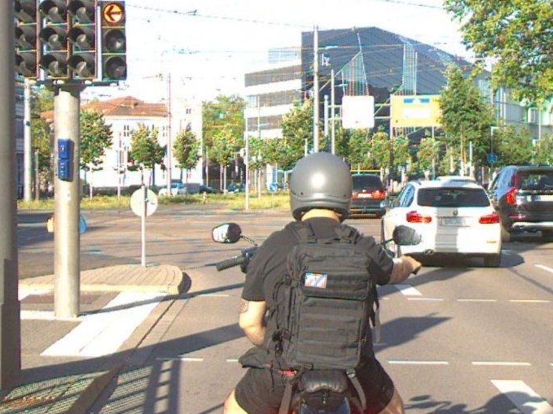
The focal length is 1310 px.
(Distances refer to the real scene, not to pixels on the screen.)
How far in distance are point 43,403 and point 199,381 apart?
1905 mm

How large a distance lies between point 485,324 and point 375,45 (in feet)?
98.2

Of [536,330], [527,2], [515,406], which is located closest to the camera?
[515,406]

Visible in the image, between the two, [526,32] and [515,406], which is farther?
[526,32]

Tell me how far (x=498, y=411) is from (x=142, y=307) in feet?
23.2

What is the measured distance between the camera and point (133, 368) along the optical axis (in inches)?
414

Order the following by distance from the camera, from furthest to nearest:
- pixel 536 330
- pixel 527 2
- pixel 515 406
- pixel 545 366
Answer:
pixel 527 2
pixel 536 330
pixel 545 366
pixel 515 406

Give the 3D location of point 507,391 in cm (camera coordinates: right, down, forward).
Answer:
(170, 129, 964)

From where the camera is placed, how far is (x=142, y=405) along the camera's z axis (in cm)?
889

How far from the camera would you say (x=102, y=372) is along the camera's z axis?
32.3 ft

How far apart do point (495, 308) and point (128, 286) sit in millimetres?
4731

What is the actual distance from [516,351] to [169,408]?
164 inches

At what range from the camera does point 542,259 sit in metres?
24.5

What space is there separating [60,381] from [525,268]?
48.0 ft

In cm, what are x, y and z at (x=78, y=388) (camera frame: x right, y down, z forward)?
(-131, 115, 879)

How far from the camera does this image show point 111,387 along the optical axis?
950 cm

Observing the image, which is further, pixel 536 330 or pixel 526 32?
pixel 526 32

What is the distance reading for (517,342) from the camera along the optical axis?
12382mm

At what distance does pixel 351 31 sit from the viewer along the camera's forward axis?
36.3 metres

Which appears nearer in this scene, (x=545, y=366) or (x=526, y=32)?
(x=545, y=366)

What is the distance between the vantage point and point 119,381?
32.5ft

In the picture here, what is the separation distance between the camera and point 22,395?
338 inches

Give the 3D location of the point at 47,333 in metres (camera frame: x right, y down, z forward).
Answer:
(-2.17, 1.14, 12.55)
